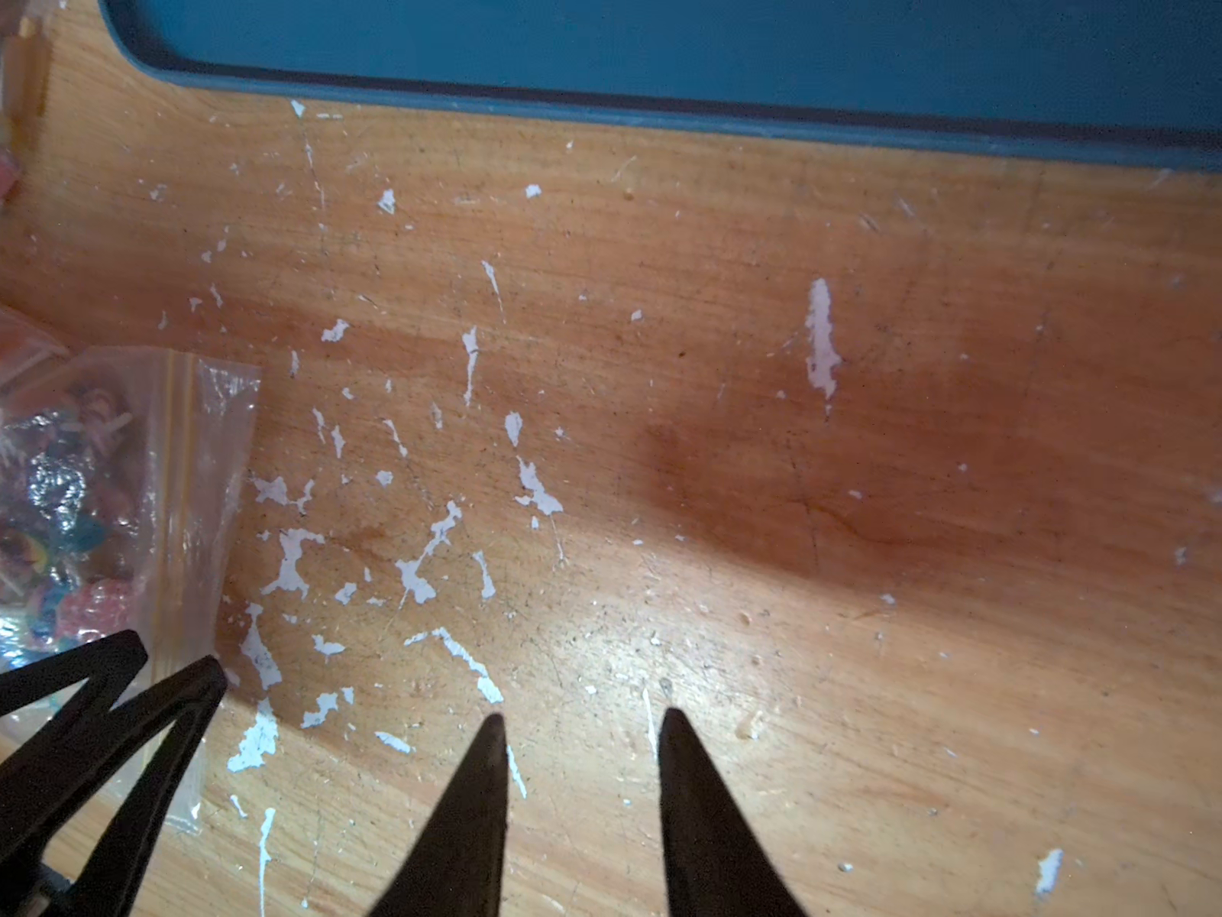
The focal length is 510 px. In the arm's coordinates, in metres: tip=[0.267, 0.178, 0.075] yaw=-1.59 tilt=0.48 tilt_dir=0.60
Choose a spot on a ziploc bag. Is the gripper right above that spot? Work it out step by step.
Ziploc bag: at (49, 529)
Going straight down, the gripper lands at: (648, 610)
Offset right in the image ≈ -0.227 m
Offset up in the image ≈ 0.011 m
Image right, in the arm's axes = (cos(yaw), sin(yaw)) = (cos(-1.59), sin(-1.59)) = (-0.019, -1.000)
Image up, in the arm's axes = (-sin(yaw), cos(yaw)) = (1.000, -0.019)
Move = offset right × image right + offset up × image up = -0.227 × (-0.019, -1.000) + 0.011 × (1.000, -0.019) = (0.015, 0.227) m
Target = tip + move = (0.267, 0.178) + (0.015, 0.227) = (0.282, 0.405) m
Distance to move = √(0.015² + 0.227²) = 0.227 m
Lined up (within 0.02 m)? 0.227 ≥ 0.02, so no
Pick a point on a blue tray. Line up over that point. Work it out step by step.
Blue tray: at (1093, 81)
Going straight down, the gripper lands at: (648, 610)
Offset right in the image ≈ 0.099 m
Offset up in the image ≈ 0.127 m
Image right, in the arm's axes = (cos(yaw), sin(yaw)) = (cos(-1.59), sin(-1.59)) = (-0.019, -1.000)
Image up, in the arm's axes = (-sin(yaw), cos(yaw)) = (1.000, -0.019)
Move = offset right × image right + offset up × image up = 0.099 × (-0.019, -1.000) + 0.127 × (1.000, -0.019) = (0.125, -0.101) m
Target = tip + move = (0.267, 0.178) + (0.125, -0.101) = (0.392, 0.077) m
Distance to move = √(0.125² + (-0.101)²) = 0.161 m
Lined up to begin with (within 0.02 m)? 0.161 ≥ 0.02, so no
